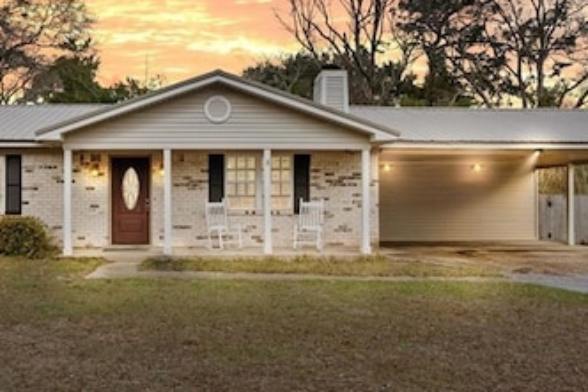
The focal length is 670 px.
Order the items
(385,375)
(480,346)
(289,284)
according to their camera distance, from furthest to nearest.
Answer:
(289,284)
(480,346)
(385,375)

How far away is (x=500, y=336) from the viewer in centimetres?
854

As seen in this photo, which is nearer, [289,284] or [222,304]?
[222,304]

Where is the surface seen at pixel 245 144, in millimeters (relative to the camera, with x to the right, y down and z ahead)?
(-1128, -1175, 15202)

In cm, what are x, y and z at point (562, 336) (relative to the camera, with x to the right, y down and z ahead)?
(315, 165, 869)

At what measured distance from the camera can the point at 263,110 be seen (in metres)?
15.3

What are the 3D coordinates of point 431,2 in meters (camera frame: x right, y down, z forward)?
(6.35, -9.12, 32.27)

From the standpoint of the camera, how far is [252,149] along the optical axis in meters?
15.9

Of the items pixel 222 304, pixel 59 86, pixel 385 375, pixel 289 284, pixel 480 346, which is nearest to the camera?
pixel 385 375

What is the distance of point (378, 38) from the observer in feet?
109

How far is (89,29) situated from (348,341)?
1017 inches

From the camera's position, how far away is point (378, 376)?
258 inches

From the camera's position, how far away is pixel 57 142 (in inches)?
588

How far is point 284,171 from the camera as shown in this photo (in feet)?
54.6

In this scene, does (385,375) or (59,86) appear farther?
(59,86)

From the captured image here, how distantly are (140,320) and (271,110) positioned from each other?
7740mm

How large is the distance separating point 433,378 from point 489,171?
1536 cm

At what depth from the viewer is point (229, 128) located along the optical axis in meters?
15.2

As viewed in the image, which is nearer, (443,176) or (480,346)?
(480,346)

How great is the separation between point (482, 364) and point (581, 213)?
16.4m

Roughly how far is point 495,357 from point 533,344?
0.86 meters

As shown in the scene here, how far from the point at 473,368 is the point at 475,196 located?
1463cm

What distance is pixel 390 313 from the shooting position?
383 inches
